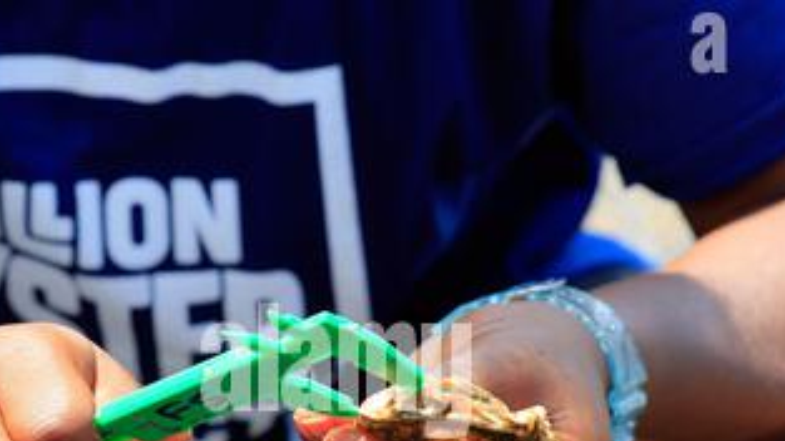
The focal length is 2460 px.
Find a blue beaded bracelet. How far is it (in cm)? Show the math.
Position in the image: (600, 332)
Endpoints: (517, 286), (645, 399)
Span in pixels = sqrt((645 - 517)^2 + (399 - 286)^2) = 171 px
Real span: about 5.0 cm
Distance = focal length * real span / span in pixels = 2460 * 5.0 / 171 = 71.9 cm
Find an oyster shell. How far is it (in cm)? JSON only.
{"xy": [467, 427], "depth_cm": 61.1}
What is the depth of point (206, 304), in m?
0.79
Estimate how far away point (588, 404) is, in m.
0.67
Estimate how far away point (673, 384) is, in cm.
73.6
